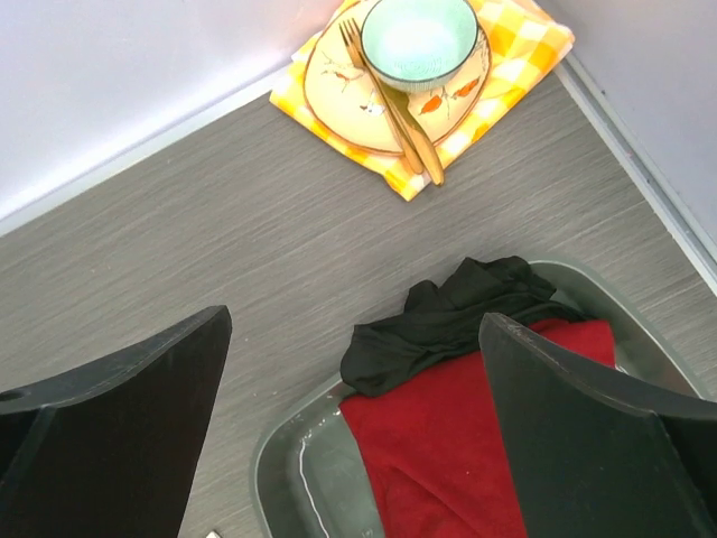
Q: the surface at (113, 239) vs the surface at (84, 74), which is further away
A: The surface at (113, 239).
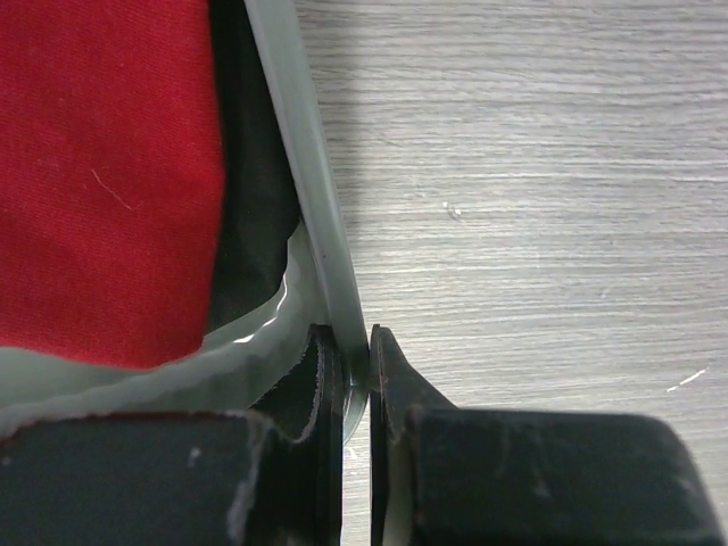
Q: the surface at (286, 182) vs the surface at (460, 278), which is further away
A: The surface at (460, 278).
